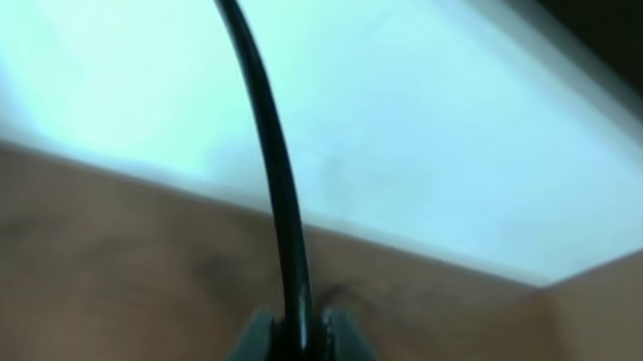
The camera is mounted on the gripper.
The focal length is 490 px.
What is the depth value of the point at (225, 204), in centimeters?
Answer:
Maybe 62.6cm.
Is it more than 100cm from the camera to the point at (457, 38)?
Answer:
no
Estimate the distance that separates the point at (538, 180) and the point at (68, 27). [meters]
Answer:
Best guess: 0.610m.
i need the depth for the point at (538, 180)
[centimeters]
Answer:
69.3cm from the camera.
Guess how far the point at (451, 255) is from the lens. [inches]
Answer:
It's 35.3in away.
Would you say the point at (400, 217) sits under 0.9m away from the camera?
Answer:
yes
